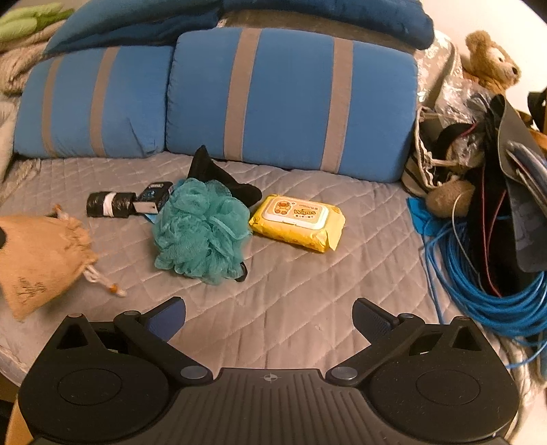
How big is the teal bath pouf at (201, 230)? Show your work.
Real size: about 12.6 cm
Opposite edges: (189, 277), (215, 180)
Size in pixels = sqrt((215 - 189)^2 + (277 - 180)^2) = 100 px
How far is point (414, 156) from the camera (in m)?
0.50
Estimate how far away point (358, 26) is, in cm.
44.5
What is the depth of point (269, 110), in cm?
49.3
